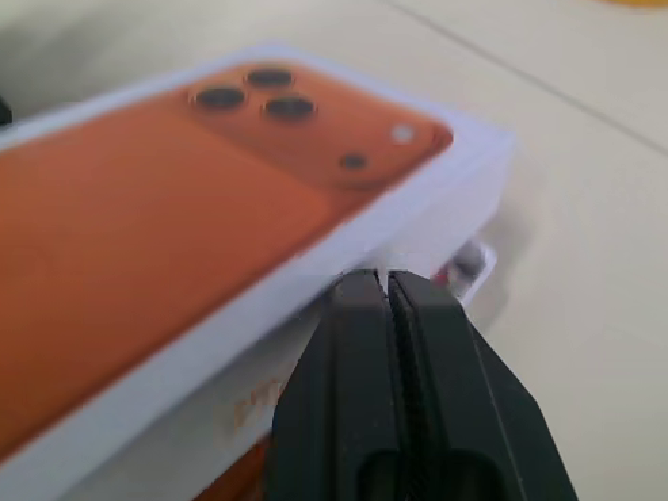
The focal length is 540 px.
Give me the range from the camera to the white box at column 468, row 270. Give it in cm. 16.3
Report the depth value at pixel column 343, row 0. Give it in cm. 26.9
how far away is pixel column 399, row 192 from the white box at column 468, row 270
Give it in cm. 5.7
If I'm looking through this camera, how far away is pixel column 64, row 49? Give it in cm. 21.4
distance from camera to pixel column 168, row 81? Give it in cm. 14.9
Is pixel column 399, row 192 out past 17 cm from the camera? No
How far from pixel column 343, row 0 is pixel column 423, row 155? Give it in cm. 17.6
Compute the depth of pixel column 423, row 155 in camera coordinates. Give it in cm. 12.8
